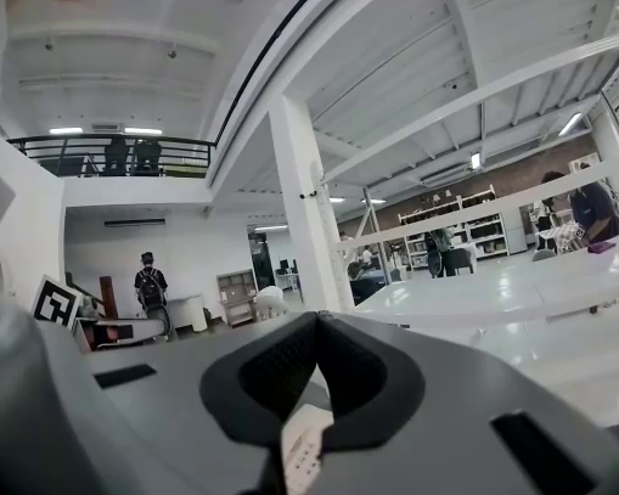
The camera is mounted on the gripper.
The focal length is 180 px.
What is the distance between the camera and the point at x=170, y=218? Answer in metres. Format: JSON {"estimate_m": 3.61}
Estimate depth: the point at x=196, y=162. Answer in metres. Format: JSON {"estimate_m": 3.34}
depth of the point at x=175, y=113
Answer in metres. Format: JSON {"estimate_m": 4.10}
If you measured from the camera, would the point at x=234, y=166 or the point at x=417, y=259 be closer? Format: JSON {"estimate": "point at x=234, y=166"}
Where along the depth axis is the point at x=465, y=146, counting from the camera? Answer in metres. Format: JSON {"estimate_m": 0.86}
